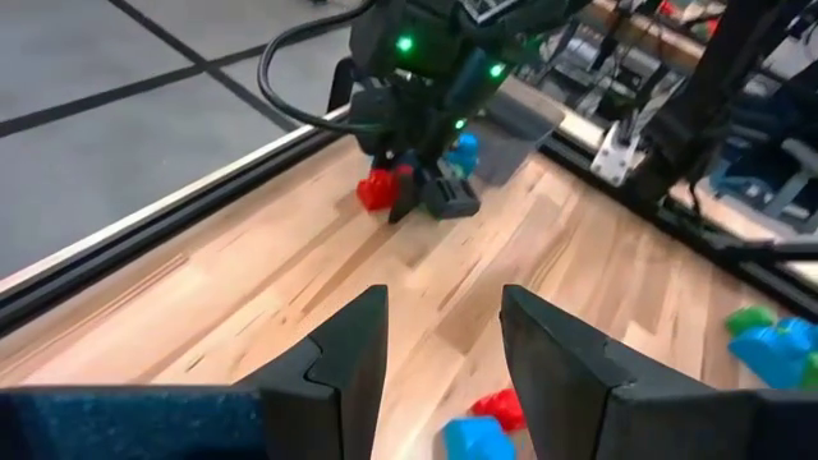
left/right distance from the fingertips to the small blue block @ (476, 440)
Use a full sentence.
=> The lateral move that lines the hand up with the small blue block @ (476, 440) is 0.036 meters to the right.
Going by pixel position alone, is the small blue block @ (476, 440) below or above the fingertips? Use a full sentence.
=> The small blue block @ (476, 440) appears below the fingertips in the camera image.
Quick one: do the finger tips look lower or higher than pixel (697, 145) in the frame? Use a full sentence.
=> The finger tips are lower in the frame.
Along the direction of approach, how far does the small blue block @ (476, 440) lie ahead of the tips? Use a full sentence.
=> For the fingertips to be even with the small blue block @ (476, 440), the arm must advance 0.133 meters.
